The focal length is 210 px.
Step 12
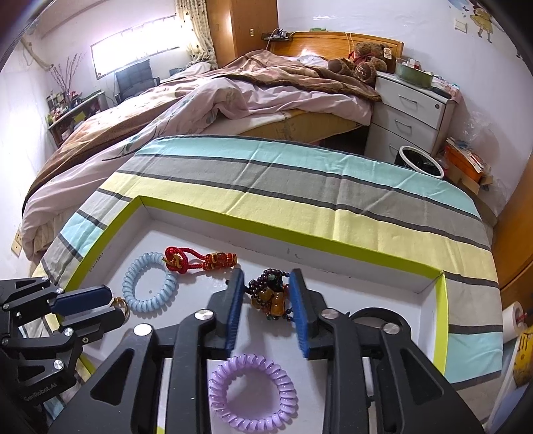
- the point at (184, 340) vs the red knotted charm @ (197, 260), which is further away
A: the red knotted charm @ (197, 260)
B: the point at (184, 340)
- A: the red knotted charm @ (197, 260)
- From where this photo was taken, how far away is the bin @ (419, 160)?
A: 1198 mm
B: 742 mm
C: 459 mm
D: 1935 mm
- B: 742 mm
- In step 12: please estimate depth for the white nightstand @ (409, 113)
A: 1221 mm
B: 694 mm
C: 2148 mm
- B: 694 mm
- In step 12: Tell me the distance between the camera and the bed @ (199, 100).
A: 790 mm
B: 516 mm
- B: 516 mm
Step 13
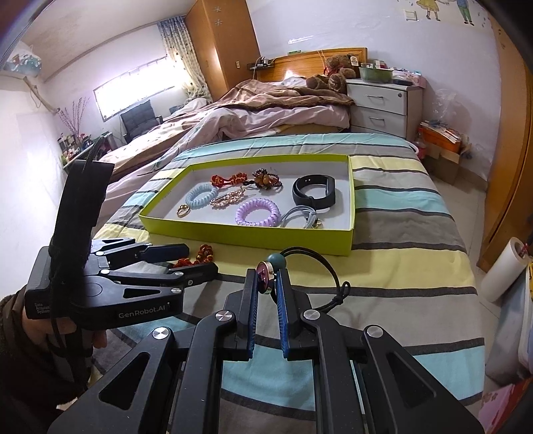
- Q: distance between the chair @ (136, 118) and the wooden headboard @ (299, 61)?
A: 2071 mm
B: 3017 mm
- A: 2071 mm
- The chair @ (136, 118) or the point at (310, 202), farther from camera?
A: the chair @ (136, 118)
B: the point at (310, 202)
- A: the chair @ (136, 118)
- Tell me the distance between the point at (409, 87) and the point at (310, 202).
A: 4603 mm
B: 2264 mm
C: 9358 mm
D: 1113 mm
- D: 1113 mm
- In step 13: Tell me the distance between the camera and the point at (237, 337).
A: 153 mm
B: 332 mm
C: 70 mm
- C: 70 mm
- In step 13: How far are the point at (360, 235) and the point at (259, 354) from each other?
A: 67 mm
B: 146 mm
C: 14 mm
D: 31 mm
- B: 146 mm
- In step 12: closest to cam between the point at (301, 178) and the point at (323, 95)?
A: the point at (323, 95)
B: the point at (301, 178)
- B: the point at (301, 178)
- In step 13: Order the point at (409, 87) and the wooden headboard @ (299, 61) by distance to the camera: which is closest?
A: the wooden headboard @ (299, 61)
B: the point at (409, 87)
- B: the point at (409, 87)
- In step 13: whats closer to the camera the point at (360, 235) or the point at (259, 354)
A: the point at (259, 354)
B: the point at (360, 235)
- A: the point at (259, 354)
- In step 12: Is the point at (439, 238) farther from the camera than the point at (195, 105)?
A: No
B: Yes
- A: No
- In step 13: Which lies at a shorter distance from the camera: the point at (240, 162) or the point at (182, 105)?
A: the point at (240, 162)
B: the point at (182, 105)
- A: the point at (240, 162)
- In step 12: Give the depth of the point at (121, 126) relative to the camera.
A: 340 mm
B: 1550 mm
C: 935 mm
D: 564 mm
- D: 564 mm
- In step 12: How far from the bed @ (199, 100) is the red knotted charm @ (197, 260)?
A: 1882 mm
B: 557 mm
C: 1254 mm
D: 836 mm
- B: 557 mm
